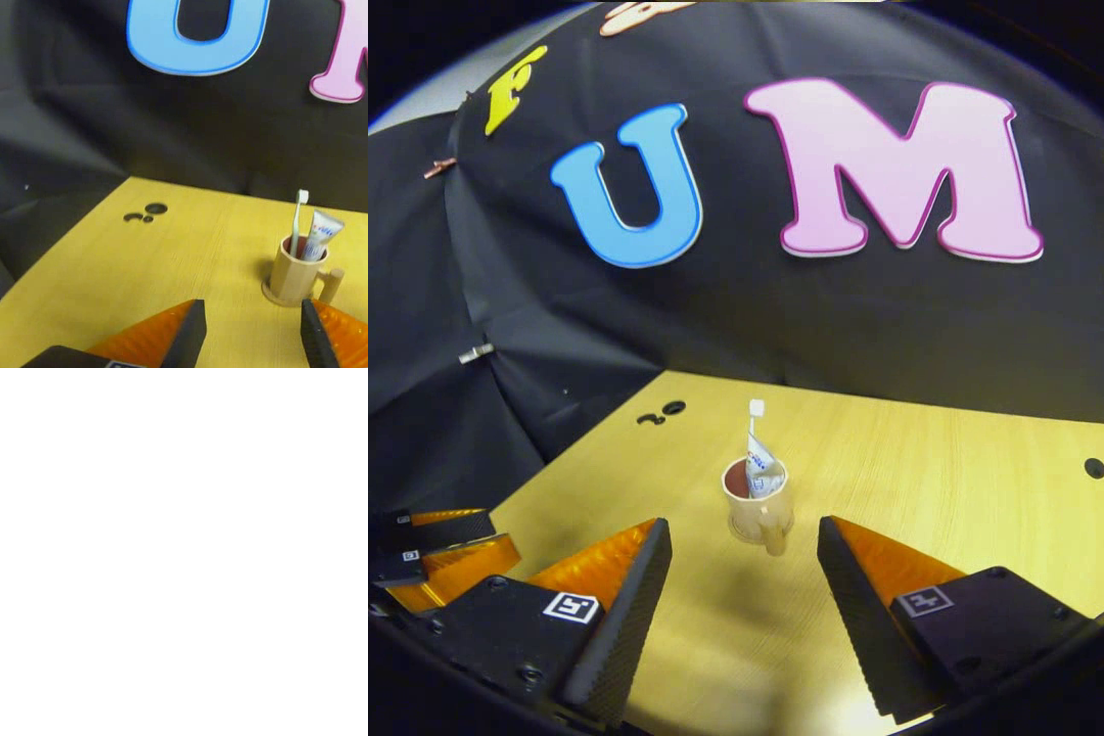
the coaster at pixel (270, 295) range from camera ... 16in
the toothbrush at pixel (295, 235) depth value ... 15in
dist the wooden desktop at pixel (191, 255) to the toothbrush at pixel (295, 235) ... 8in
